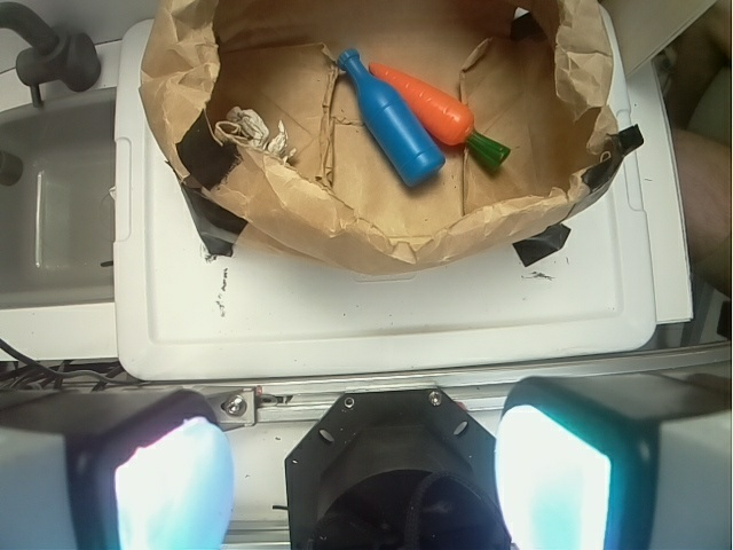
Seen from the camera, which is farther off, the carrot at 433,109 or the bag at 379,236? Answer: carrot
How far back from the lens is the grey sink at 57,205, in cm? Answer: 29.8
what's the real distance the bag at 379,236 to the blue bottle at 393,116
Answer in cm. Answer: 14.8
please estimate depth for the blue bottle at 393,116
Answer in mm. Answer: 265
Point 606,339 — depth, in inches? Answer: 11.0
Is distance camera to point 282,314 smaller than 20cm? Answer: No.
